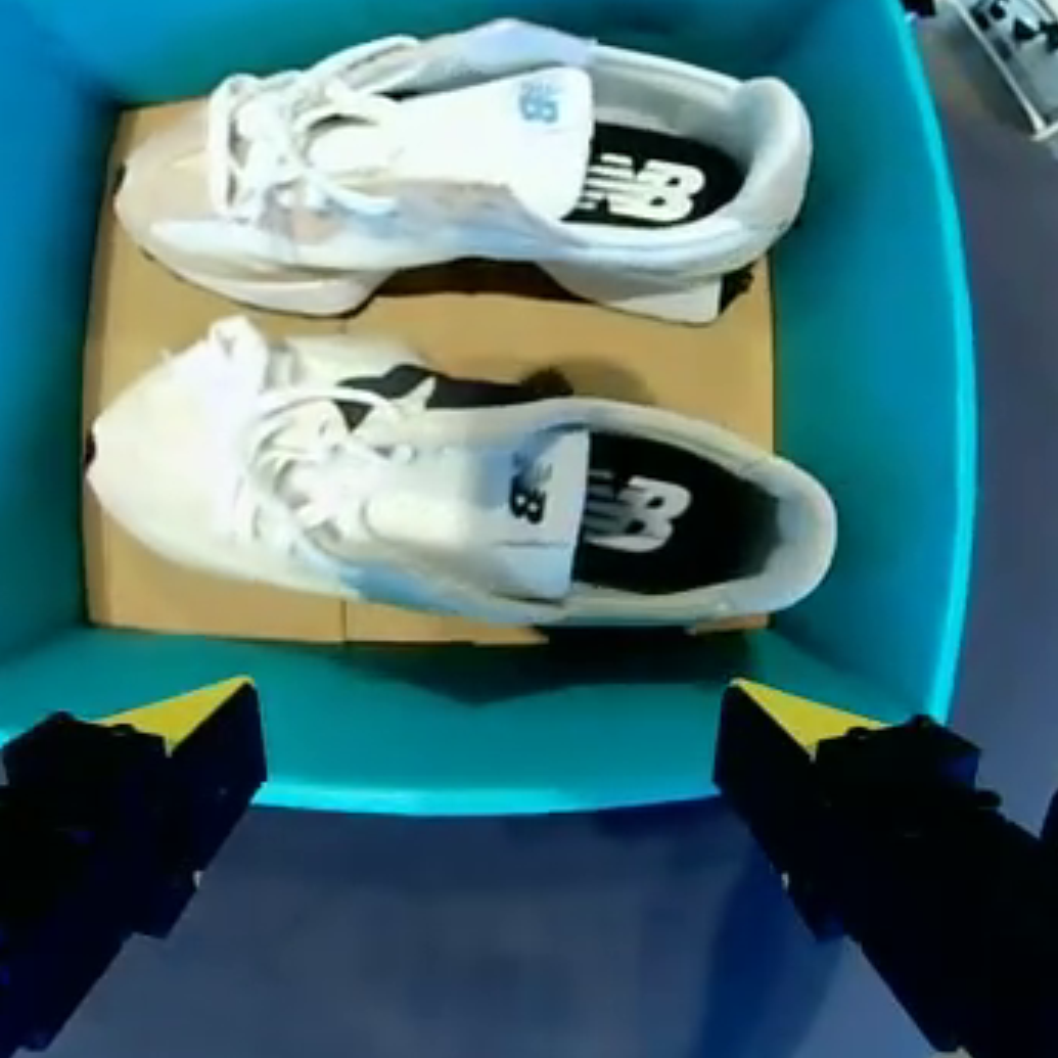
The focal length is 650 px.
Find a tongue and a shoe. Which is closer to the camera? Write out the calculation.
Tongue: pixel (489, 516), depth ≈ 19.4 cm
Shoe: pixel (624, 170), depth ≈ 25.0 cm
Compare the depths: 19.4 < 25.0
Answer: tongue
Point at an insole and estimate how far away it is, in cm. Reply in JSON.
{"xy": [673, 522], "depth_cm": 24.6}
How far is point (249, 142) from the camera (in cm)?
19.9
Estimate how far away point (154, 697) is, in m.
0.206
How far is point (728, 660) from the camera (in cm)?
25.5
